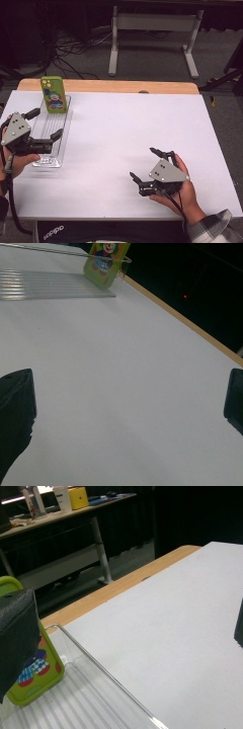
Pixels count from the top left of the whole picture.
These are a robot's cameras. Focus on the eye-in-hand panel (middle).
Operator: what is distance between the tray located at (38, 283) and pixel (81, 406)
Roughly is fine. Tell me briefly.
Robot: Estimated: 25 cm.
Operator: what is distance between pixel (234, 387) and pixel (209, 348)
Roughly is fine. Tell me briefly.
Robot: Estimated: 37 cm.
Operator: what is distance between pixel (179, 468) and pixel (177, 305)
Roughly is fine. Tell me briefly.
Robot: Estimated: 202 cm.
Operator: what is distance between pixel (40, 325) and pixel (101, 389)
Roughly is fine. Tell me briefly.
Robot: Estimated: 12 cm.
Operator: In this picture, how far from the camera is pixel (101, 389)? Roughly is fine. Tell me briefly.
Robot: The depth is 24 cm.
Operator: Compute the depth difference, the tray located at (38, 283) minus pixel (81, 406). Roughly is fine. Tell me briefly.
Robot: It's 15 cm farther away.
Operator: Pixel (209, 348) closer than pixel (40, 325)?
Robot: no
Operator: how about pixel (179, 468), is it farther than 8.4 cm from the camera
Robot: yes
